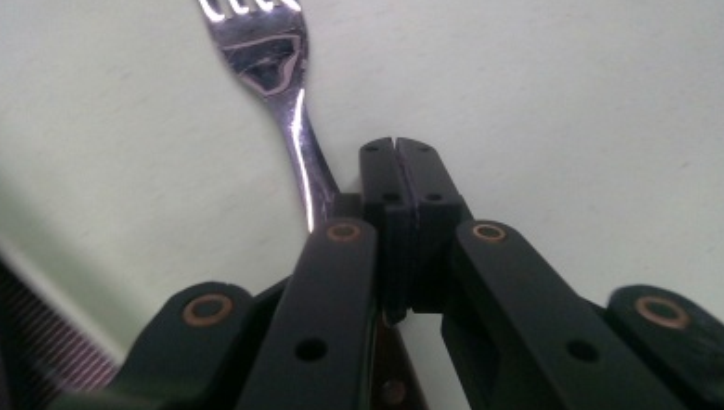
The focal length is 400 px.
1. Where in the image do you see the shiny metal fork, and how far from the camera (in centimeters)? If it isn't there, say null.
[283, 101], 11 cm
